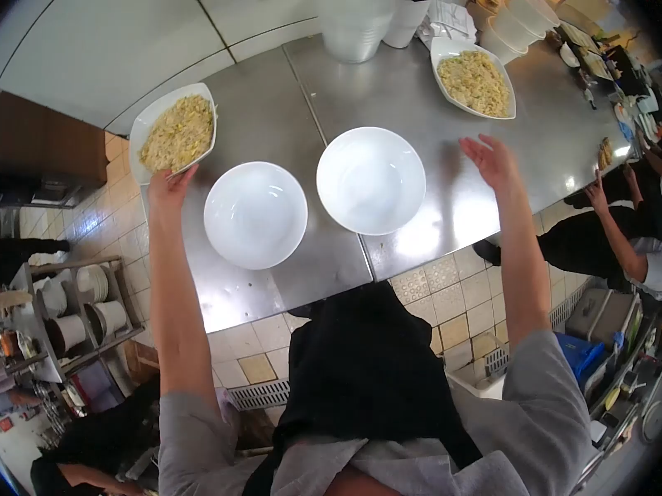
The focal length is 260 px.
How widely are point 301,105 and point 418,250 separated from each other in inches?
31.74

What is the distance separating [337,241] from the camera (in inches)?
19.90

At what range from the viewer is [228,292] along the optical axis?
0.510 m

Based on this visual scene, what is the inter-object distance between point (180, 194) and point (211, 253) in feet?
0.509

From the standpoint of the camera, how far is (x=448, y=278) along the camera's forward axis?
1316 millimetres

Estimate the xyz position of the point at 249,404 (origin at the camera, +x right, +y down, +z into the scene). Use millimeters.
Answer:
(-518, 1023, 1363)

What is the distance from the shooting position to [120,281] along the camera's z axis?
125.2cm

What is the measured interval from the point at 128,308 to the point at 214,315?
1.324 metres

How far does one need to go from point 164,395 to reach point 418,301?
1.321 meters

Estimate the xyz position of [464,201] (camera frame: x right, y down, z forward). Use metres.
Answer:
(0.300, -0.103, 0.508)

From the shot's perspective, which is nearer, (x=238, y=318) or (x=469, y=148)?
(x=469, y=148)

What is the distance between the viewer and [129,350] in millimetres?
1321

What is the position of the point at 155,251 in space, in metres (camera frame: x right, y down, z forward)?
(-0.275, 0.006, 0.331)

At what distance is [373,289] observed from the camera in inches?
33.01

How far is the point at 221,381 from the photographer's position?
52.67 inches

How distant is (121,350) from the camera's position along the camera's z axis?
1.314m

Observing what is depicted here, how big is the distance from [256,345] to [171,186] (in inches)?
45.00

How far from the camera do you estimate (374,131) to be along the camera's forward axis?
0.390 meters

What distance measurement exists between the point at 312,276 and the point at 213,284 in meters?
0.222
